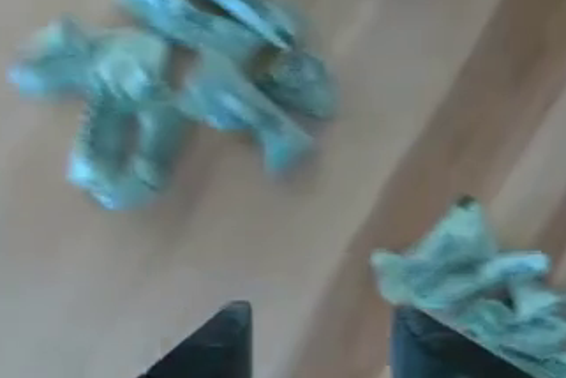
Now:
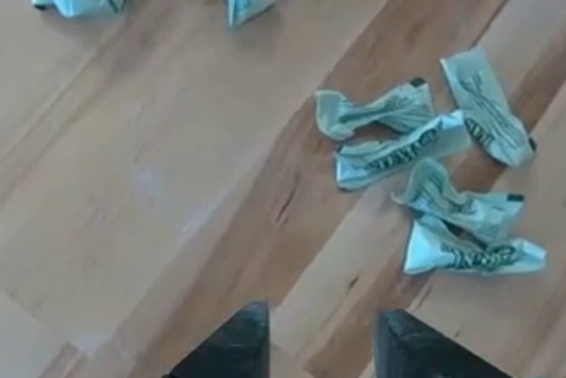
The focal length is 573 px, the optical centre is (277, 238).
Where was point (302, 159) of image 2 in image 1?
[355, 297]
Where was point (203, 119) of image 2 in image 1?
[256, 273]
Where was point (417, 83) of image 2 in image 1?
[466, 204]
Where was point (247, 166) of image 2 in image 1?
[304, 312]
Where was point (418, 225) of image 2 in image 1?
hidden
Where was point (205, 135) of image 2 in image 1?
[260, 288]
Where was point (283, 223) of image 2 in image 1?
[342, 360]
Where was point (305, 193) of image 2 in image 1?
[361, 329]
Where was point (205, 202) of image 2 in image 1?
[268, 352]
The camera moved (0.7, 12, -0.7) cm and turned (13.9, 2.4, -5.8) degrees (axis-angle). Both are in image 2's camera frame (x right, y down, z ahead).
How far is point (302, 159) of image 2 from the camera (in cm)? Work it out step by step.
Same point in image 1: (355, 297)
Lens distortion: small
With the camera's turn undone = (355, 297) rotated by (-13.9, -2.4, 5.8) degrees = (320, 450)
Shift in y = 450 - 159 = 291 px
Pixels from centre = 450 - 238 = 212 px
Depth = (focal length * move down - pixels from centre * move ahead) / shift = (573 * 12 - 212 * (-0.7)) / 291 = (6876 - (-148.4)) / 291 = 7024.4 / 291 = 24.1 cm
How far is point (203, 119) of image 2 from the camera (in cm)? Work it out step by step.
Same point in image 1: (256, 273)
Lens distortion: small
With the camera's turn undone = (256, 273) rotated by (-13.9, -2.4, 5.8) degrees = (219, 414)
Shift in y = 414 - 119 = 295 px
Pixels from centre = 414 - 238 = 176 px
Depth = (focal length * move down - pixels from centre * move ahead) / shift = (573 * 12 - 176 * (-0.7)) / 295 = (6876 - (-123.2)) / 295 = 6999.2 / 295 = 23.7 cm
